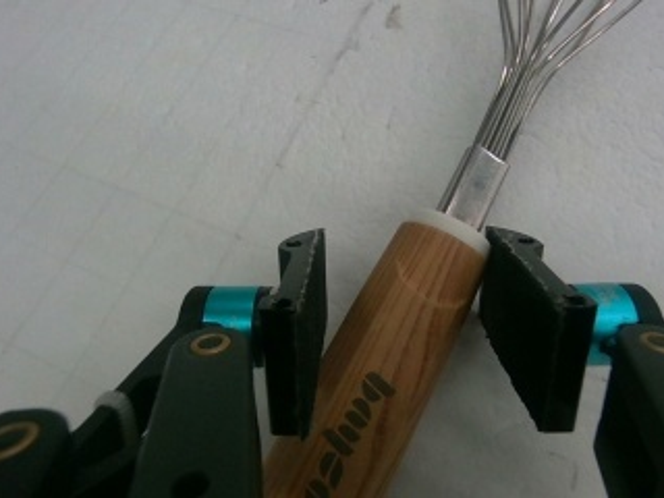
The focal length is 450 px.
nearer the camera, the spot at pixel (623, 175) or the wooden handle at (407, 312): wooden handle at (407, 312)
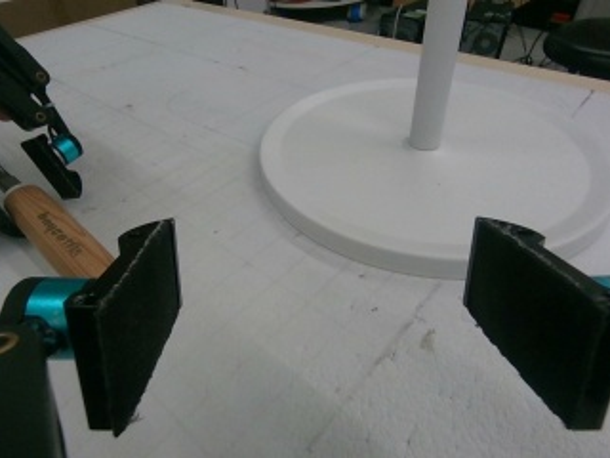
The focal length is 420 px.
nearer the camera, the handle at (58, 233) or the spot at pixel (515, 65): handle at (58, 233)
